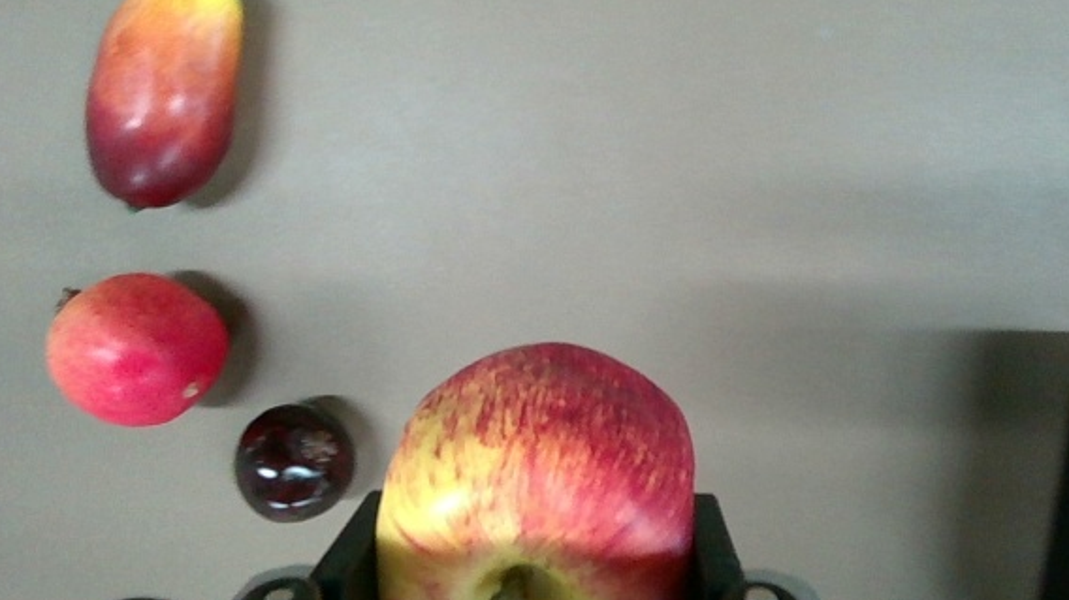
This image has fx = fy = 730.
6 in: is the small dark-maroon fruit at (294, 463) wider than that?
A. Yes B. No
B. No
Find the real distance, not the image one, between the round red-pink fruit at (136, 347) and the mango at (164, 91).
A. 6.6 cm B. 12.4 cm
B. 12.4 cm
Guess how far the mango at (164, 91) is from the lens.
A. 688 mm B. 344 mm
B. 344 mm
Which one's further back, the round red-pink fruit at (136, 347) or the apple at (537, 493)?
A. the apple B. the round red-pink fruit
B. the round red-pink fruit
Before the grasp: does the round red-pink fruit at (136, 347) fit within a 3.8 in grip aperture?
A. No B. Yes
B. Yes
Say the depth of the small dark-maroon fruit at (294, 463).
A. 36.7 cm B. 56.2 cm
A. 36.7 cm
